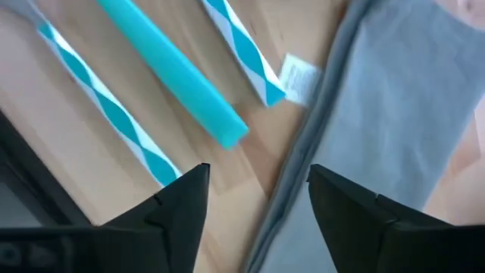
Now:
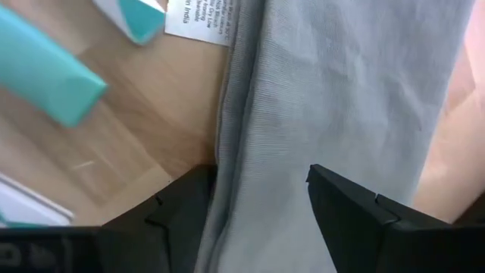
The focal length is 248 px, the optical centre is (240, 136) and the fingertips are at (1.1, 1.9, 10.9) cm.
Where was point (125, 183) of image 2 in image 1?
[235, 184]
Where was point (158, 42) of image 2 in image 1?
[278, 107]
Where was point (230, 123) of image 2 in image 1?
[297, 156]
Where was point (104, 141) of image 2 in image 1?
[232, 159]
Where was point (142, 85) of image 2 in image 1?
[261, 129]
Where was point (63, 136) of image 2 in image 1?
[212, 153]
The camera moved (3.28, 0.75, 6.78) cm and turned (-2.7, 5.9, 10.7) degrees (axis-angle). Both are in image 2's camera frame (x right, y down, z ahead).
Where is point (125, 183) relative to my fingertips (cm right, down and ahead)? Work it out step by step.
In image 1: (235, 184)
Lens distortion: small
Corrected for the turn = (235, 184) rotated by (2.7, -5.9, -10.7) degrees = (218, 175)
Disparity in x = 218 − 125 = 93 px
Pixels from centre = 218 − 240 = -22 px
Depth = (focal length × move right − pixels from centre × move ahead) ÷ disparity = (248 × 3.28 − (-22) × 6.78) ÷ 93 = (813.44 − (-149.16)) ÷ 93 = 962.6 ÷ 93 = 10.4 cm
Right of the camera = (x − centre x) × depth ÷ focal length = (125 − 240) × 10.4 ÷ 248 = -4.8 cm
Down from the camera = (y − centre y) × depth ÷ focal length = (183 − 136) × 10.4 ÷ 248 = 2.0 cm
From the fingertips = (right, down, depth) − fingertips = (-4.8, 2.0, 10.4) − (1.1, 1.9, 10.9) = (-5.9, 0.1, -0.5) cm
Is that point where the fingertips would close? no
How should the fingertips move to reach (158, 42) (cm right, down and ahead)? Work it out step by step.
In image 1: (278, 107)
Lens distortion: small
Corrected for the turn = (278, 107) rotated by (2.7, -5.9, -10.7) degrees = (245, 91)
Disparity in x = 245 − 158 = 87 px
Pixels from centre = 245 − 240 = 5 px
Depth = (focal length × move right − pixels from centre × move ahead) ÷ disparity = (248 × 3.28 − 5 × 6.78) ÷ 87 = (813.44 − 33.9) ÷ 87 = 779.54 ÷ 87 = 9.0 cm
Right of the camera = (x − centre x) × depth ÷ focal length = (158 − 240) × 9.0 ÷ 248 = -3.0 cm
Down from the camera = (y − centre y) × depth ÷ focal length = (42 − 136) × 9.0 ÷ 248 = -3.4 cm
From the fingertips = (right, down, depth) − fingertips = (-3.0, -3.4, 9.0) − (1.1, 1.9, 10.9) = (-4.1, -5.3, -1.9) cm
Is that point where the fingertips would close? no
